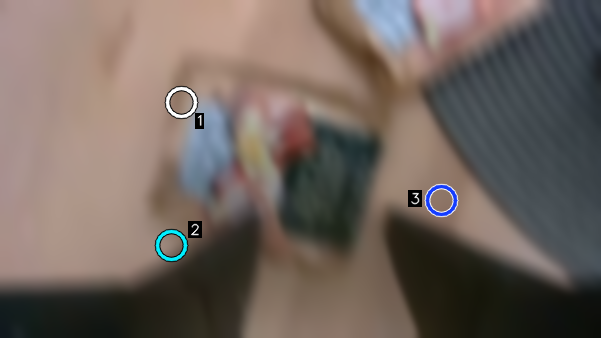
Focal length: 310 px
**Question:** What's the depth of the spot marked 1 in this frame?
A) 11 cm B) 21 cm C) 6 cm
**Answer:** A

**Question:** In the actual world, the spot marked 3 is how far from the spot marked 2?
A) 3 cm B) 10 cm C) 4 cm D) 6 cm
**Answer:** B

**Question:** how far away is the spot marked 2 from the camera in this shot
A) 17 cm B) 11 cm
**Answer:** B

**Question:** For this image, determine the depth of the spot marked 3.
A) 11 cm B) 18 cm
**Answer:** A

